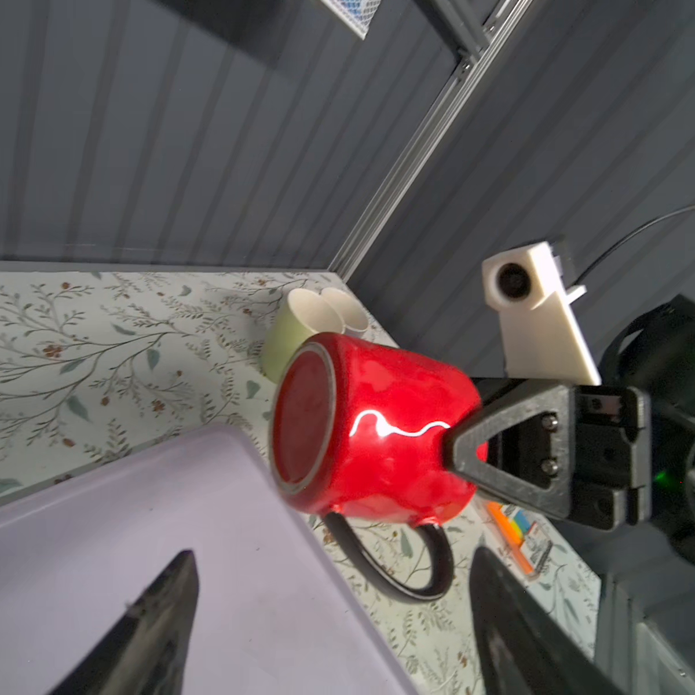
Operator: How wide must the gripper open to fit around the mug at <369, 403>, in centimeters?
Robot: 10.5 cm
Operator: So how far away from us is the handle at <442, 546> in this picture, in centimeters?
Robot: 19.5 cm
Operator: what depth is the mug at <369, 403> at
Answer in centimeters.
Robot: 16.6 cm
